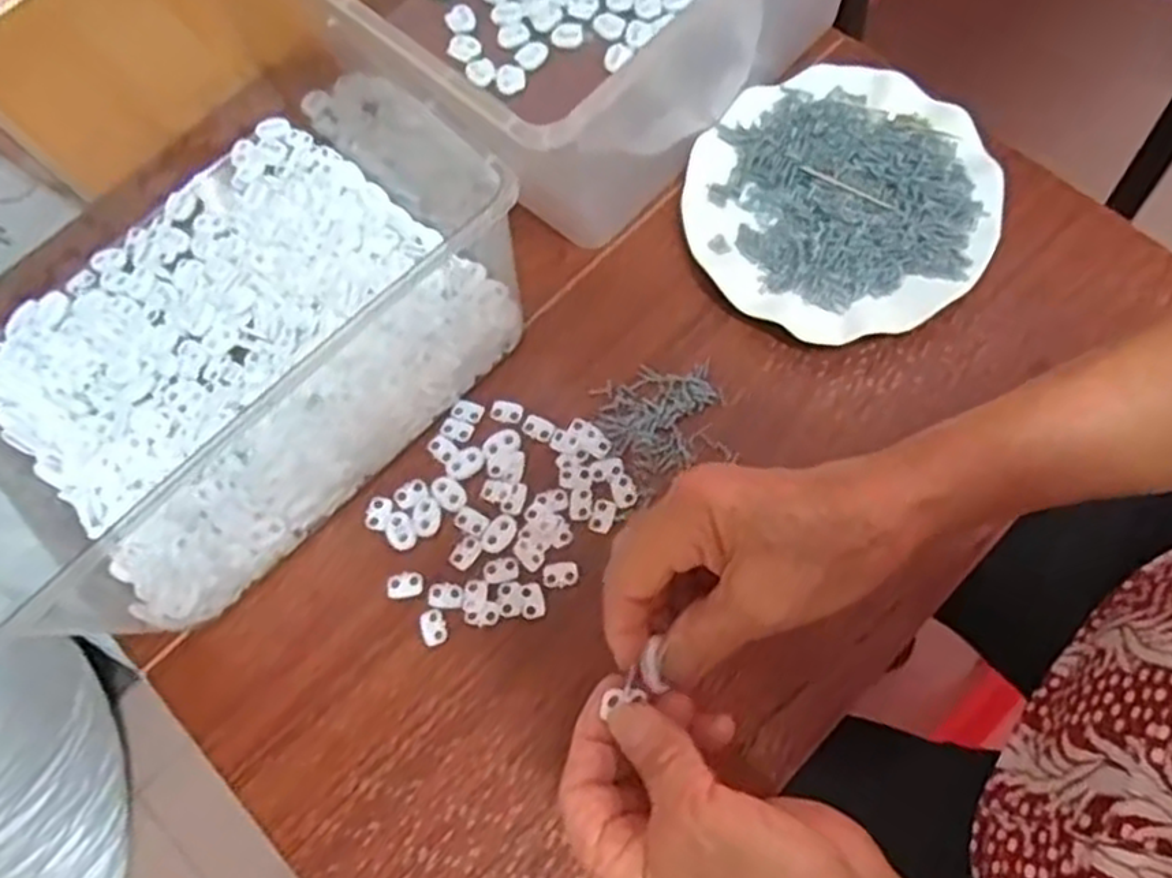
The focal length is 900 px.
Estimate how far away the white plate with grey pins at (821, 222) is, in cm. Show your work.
Opposite edges: (679, 204), (1003, 204)
Physical span ≈ 19.5 cm
Apparent span = 1003 - 679 = 324 px
Depth = focal length × physical span / apparent span = 900 × 19.5 / 324 = 54.2 cm
